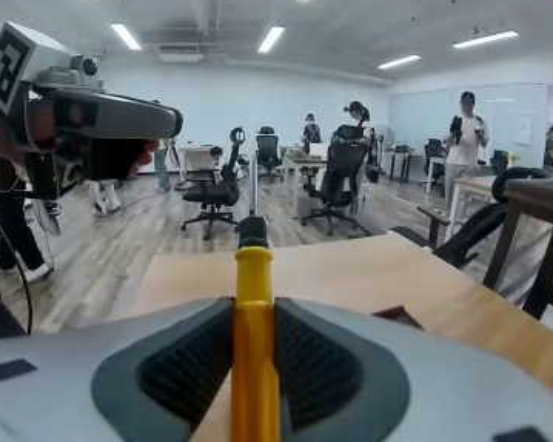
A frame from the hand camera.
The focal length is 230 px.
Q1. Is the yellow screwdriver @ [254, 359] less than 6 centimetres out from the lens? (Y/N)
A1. N.

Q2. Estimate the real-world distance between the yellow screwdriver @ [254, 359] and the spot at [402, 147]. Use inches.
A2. 250.7 inches.

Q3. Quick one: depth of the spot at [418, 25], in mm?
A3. 3625 millimetres.

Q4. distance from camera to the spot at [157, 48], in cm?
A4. 381.6 centimetres.

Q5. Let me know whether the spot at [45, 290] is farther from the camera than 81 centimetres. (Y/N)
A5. Y.

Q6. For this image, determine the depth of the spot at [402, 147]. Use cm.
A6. 529.8 centimetres.

